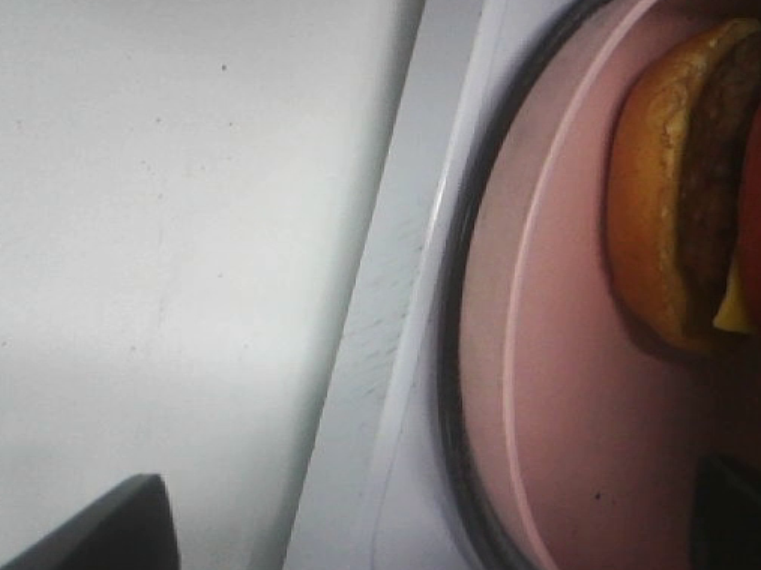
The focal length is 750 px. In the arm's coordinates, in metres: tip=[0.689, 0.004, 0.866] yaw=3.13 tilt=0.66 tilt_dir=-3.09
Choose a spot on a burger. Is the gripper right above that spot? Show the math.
Burger: at (754, 192)
Going straight down, the gripper lands at: (158, 330)
Error right in the image ≈ 0.132 m
Error up in the image ≈ 0.038 m
Image right, in the arm's axes = (cos(yaw), sin(yaw)) = (cos(3.13), sin(3.13)) = (-1.000, 0.012)
Image up, in the arm's axes = (-sin(yaw), cos(yaw)) = (-0.012, -1.000)
Move = error right × image right + error up × image up = 0.132 × (-1.000, 0.012) + 0.038 × (-0.012, -1.000) = (-0.132, -0.036) m
New position = tip + move = (0.689, 0.004) + (-0.132, -0.036) = (0.557, -0.032) m
Distance to move = √((-0.132)² + (-0.036)²) = 0.137 m
Lined up (within 0.02 m)? 0.137 ≥ 0.02, so no
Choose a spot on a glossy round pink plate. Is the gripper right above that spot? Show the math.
Glossy round pink plate: at (590, 423)
Going straight down, the gripper lands at: (158, 330)
Error right in the image ≈ 0.129 m
Error up in the image ≈ -0.048 m
Image right, in the arm's axes = (cos(yaw), sin(yaw)) = (cos(3.13), sin(3.13)) = (-1.000, 0.012)
Image up, in the arm's axes = (-sin(yaw), cos(yaw)) = (-0.012, -1.000)
Move = error right × image right + error up × image up = 0.129 × (-1.000, 0.012) + (-0.048) × (-0.012, -1.000) = (-0.128, 0.050) m
New position = tip + move = (0.689, 0.004) + (-0.128, 0.050) = (0.561, 0.054) m
Distance to move = √((-0.128)² + 0.050²) = 0.137 m
Lined up (within 0.02 m)? 0.137 ≥ 0.02, so no
